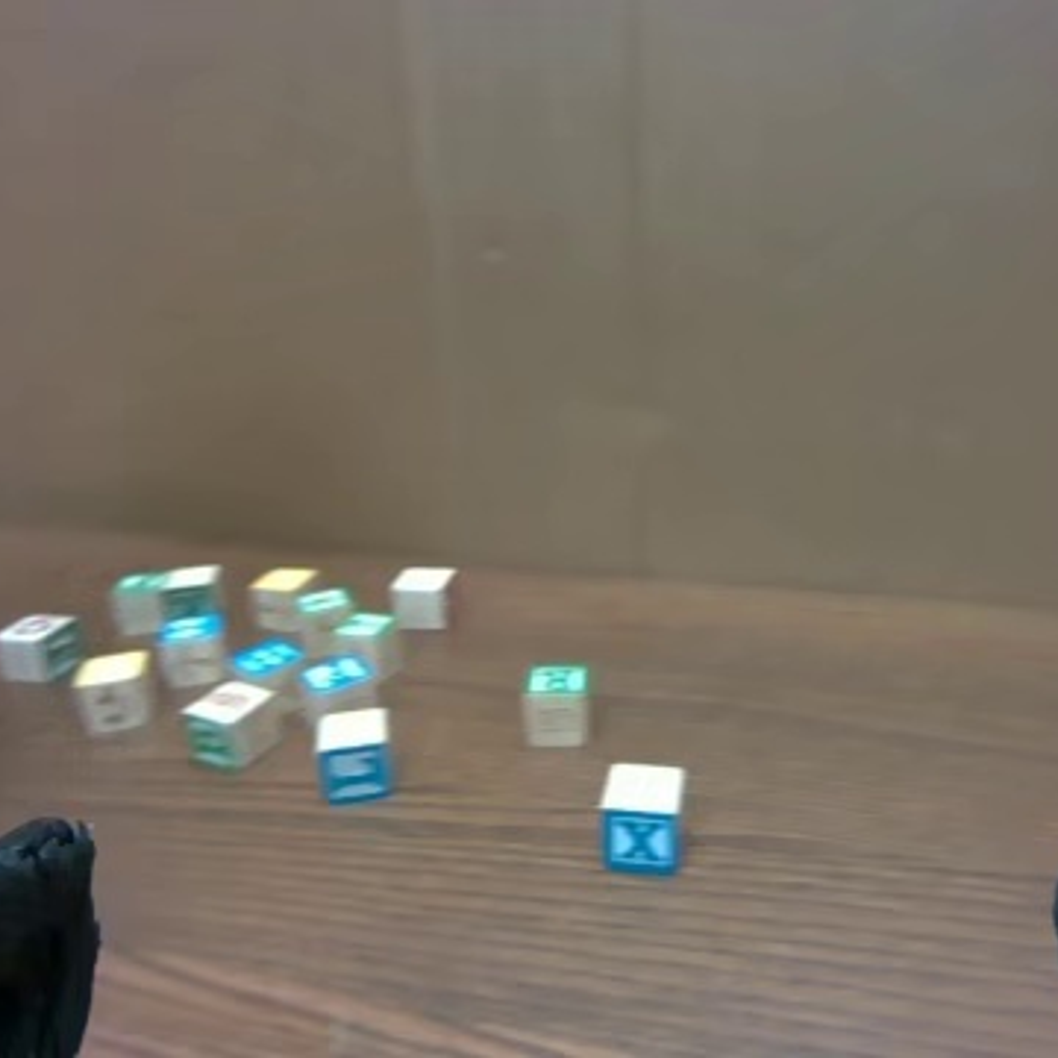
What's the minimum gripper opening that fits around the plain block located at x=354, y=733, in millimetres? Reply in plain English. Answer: The plain block located at x=354, y=733: about 31 mm.
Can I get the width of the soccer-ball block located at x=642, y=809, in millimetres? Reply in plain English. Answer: About 31 mm across.
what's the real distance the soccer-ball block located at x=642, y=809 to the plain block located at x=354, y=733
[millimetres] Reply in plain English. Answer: Looks like 144 mm.
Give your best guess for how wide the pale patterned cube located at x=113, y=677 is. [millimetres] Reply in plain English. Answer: Around 36 mm, I'd say.
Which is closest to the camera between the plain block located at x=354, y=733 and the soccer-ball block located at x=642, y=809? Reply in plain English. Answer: The soccer-ball block is closest.
